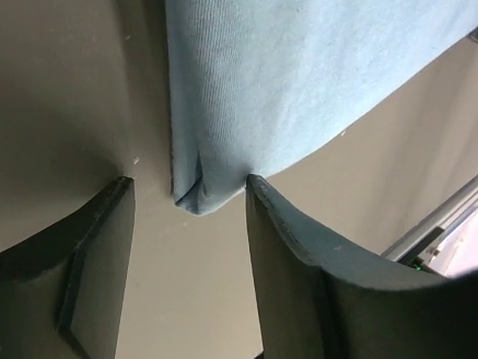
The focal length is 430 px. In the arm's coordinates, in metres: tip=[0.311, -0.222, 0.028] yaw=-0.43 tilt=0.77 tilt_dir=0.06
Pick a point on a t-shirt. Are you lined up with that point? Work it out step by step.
T-shirt: pixel (322, 10)
Spot straight below the gripper: (169, 172)
Error right in the image ≈ 0.050 m
Error up in the image ≈ 0.054 m
Image right, in the arm's axes = (cos(yaw), sin(yaw)) = (cos(-0.43), sin(-0.43)) = (0.909, -0.417)
Image up, in the arm's axes = (-sin(yaw), cos(yaw)) = (0.417, 0.909)
Move = error right × image right + error up × image up = 0.050 × (0.909, -0.417) + 0.054 × (0.417, 0.909) = (0.068, 0.028) m
Target = tip + move = (0.311, -0.222) + (0.068, 0.028) = (0.379, -0.194) m
Length of the move = √(0.068² + 0.028²) = 0.074 m
Lined up (within 0.02 m)? 0.074 ≥ 0.02, so no
